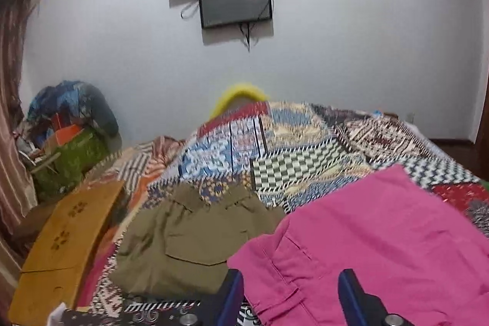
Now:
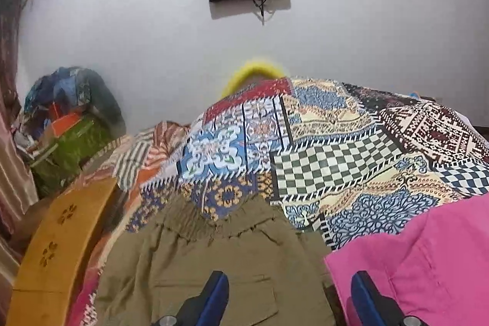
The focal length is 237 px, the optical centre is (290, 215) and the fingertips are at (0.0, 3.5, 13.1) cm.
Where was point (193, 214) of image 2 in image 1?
[194, 195]
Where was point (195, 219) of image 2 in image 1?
[196, 199]
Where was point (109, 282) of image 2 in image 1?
[129, 241]
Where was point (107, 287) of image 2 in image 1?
[127, 245]
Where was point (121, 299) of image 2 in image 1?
[141, 249]
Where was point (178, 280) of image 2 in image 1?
[185, 232]
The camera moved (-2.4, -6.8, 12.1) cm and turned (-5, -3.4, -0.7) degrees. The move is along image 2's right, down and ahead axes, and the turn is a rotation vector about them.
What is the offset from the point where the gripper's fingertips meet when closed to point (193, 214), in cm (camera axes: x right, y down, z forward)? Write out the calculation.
In image 1: (194, 195)
Lens distortion: small
Without the rotation = (194, 195) rotated by (5, 3.4, 0.7) degrees = (209, 174)
Parallax in y = 174 − 214 = -40 px
Pixels from centre = 174 − 215 = -41 px
Depth = (focal length × move down − pixels from centre × move ahead) / parallax = (237 × (-6.8) − (-41) × 12.1) / (-40) = (-1611.6 − (-496.1)) / (-40) = -1115.5 / (-40) = 27.9 cm
Right of the camera ≈ -12.2 cm
Down from the camera ≈ -0.2 cm
Offset = (right, down, depth) − fingertips = (-12.2, -0.2, 27.9) − (0.0, 3.5, 13.1) = (-12.2, -3.7, 14.8) cm
Between the fingers? no
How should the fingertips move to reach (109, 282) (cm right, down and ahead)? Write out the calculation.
In image 1: (129, 241)
Lens distortion: too large to triangulate
Depth ≈ 20.9 cm
Right of the camera ≈ -21.2 cm
Down from the camera ≈ 7.9 cm
Offset = (right, down, depth) − fingertips = (-21.2, 7.9, 20.9) − (0.0, 3.5, 13.1) = (-21.2, 4.4, 7.8) cm
Between the fingers? no
